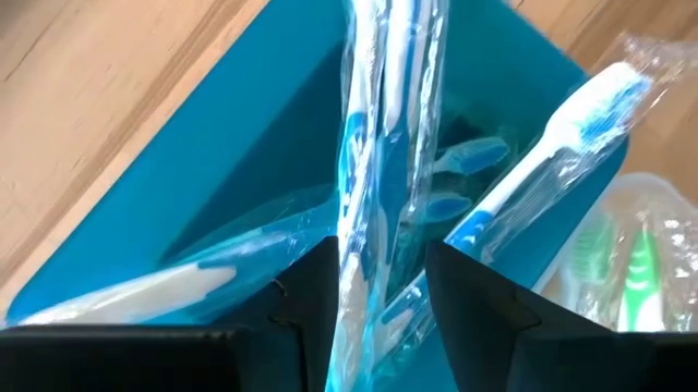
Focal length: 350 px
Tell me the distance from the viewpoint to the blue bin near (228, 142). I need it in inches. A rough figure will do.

6 inches

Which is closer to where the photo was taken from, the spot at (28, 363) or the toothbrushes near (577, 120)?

the spot at (28, 363)

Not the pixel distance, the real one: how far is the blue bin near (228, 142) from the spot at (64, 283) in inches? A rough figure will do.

3 inches

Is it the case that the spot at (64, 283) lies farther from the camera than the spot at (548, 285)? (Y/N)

N

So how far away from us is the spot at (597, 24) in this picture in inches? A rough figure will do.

8 inches

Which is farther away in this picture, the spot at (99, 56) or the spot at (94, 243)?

the spot at (99, 56)

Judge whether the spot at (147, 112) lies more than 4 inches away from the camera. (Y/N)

Y

